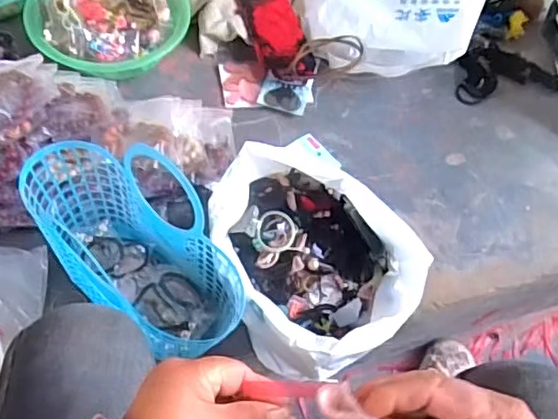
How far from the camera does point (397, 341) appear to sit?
879mm

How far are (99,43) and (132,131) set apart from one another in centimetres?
17.8

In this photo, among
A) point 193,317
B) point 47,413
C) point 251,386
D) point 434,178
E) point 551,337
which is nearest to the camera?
point 251,386

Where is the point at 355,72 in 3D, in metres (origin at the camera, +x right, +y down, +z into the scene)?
(0.120, -0.215, 0.939)

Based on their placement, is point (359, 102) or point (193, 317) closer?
point (193, 317)

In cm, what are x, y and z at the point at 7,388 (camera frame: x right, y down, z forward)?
(-21.5, 14.2, 46.2)

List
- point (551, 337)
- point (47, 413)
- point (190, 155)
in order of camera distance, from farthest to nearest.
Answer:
point (551, 337), point (190, 155), point (47, 413)

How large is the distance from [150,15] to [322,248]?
47.7 centimetres

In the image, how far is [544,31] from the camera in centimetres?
105.1

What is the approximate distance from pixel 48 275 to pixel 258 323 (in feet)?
0.990

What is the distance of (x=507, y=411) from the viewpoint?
0.287 metres

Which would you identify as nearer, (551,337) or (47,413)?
(47,413)

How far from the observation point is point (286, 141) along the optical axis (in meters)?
0.911

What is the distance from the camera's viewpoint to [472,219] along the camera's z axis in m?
0.865

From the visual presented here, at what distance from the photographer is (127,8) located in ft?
3.068

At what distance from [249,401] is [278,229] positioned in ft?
1.300

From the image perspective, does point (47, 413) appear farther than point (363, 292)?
No

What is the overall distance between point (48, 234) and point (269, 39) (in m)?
0.481

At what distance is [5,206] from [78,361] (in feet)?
1.213

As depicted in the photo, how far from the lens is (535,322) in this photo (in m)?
0.997

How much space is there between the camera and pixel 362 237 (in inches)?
30.04

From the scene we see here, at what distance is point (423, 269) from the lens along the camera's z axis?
2.225 feet

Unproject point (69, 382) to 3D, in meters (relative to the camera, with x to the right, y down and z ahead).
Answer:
(-0.164, 0.135, 0.457)
